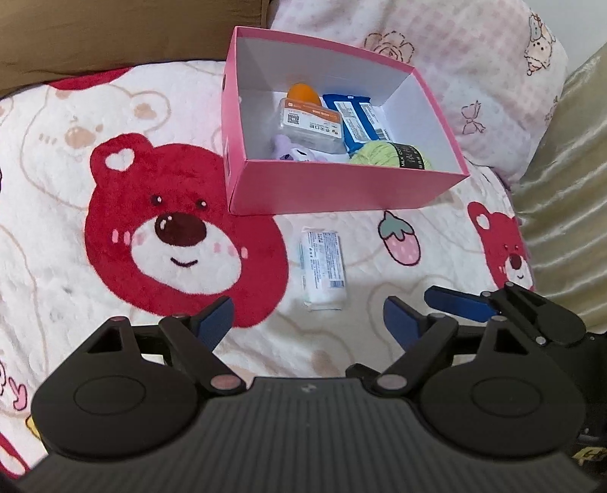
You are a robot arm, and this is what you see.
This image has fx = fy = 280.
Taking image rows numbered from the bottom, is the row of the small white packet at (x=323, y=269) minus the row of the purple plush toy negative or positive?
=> Negative.
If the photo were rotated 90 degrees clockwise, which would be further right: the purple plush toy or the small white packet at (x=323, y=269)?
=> The purple plush toy.
